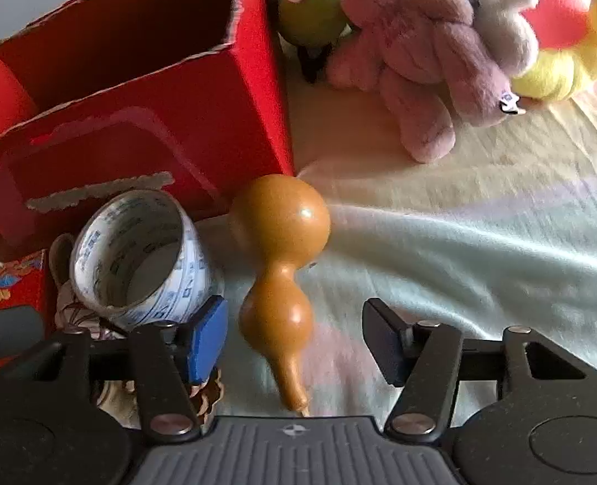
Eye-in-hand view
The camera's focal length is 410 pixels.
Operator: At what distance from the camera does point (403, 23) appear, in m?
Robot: about 0.220 metres
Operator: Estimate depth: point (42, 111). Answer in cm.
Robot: about 39.1 centimetres
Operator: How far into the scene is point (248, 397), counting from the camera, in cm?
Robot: about 21.2 centimetres
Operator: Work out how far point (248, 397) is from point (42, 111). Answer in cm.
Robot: about 39.6 centimetres
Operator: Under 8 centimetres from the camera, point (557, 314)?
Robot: no
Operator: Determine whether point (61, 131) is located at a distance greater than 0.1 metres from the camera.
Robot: yes
